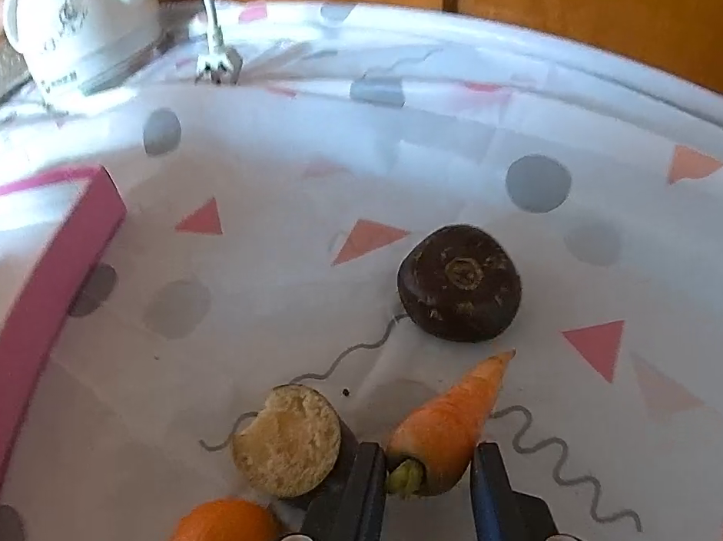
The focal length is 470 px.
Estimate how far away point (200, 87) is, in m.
0.236
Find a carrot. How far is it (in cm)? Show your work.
Pixel: (451, 427)
Edge pixels: (418, 408), (481, 435)
Span in the image = √((481 − 418)² + (435 − 408)²) = 69 px
Actual span ≈ 1.9 cm
Distance from the camera = focal length × actual span / span in the image = 470 × 1.9 / 69 = 12.9 cm
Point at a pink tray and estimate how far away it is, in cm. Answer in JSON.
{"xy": [24, 333], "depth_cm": 14.1}
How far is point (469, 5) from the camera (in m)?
0.292
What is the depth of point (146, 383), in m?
0.157
